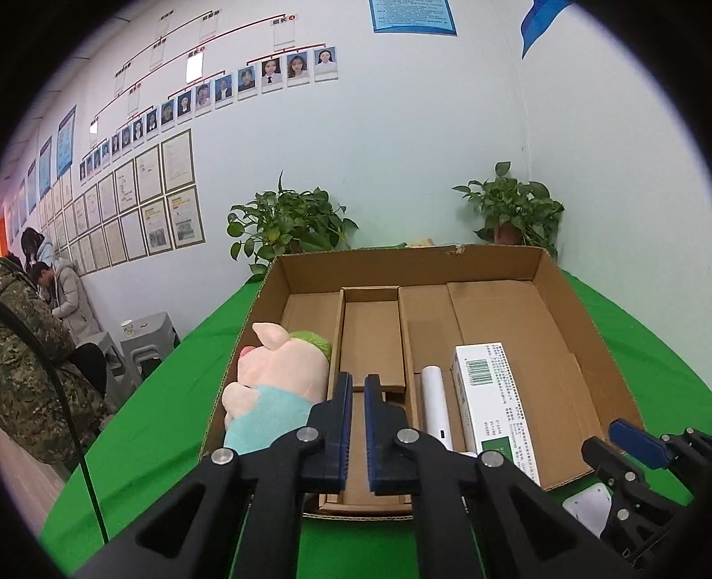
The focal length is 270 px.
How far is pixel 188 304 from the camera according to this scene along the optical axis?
1.416 metres

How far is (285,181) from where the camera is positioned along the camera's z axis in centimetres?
111.2

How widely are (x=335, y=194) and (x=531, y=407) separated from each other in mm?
1104

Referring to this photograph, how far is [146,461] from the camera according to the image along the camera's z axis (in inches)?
9.57

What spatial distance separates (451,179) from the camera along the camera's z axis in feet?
3.458

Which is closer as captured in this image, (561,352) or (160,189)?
(561,352)

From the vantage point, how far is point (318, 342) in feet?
0.937

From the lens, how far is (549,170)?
31.26 inches

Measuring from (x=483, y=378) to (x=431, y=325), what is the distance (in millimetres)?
128

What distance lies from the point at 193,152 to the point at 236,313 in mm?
1039

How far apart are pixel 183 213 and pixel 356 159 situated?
960mm

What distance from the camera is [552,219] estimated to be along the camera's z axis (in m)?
0.815

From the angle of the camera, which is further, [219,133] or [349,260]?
[219,133]

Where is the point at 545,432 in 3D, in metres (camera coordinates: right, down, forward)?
(0.216, 0.142, 0.236)

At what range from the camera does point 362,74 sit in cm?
86.9

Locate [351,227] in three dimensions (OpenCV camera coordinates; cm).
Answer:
(-3.1, -36.1, 118.6)
